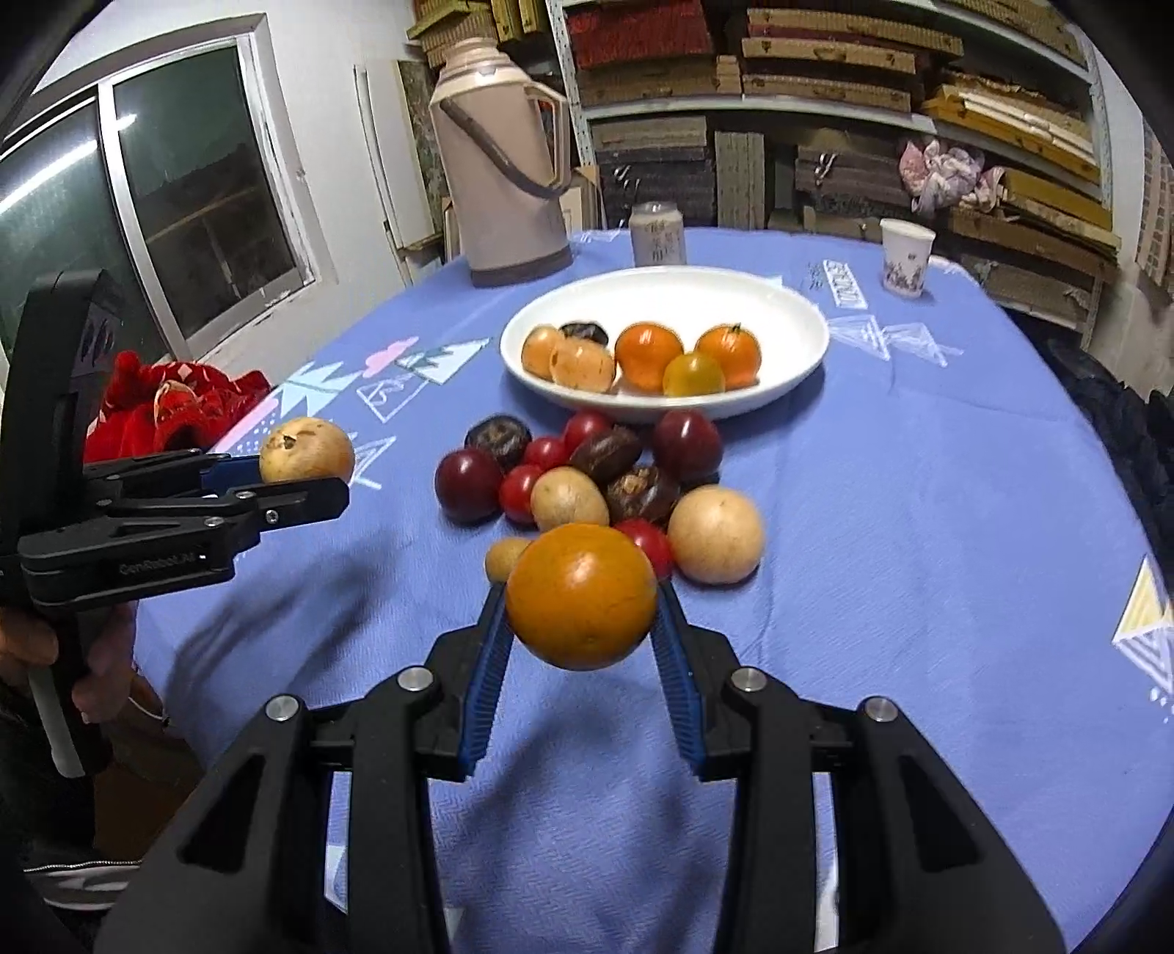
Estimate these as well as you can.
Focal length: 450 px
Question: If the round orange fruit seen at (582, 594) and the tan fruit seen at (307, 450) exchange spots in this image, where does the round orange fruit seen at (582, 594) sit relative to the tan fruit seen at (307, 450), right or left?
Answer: left

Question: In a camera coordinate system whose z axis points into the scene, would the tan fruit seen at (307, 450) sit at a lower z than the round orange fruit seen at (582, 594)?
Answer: no

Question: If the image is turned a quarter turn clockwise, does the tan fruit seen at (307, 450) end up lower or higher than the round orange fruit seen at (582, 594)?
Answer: higher

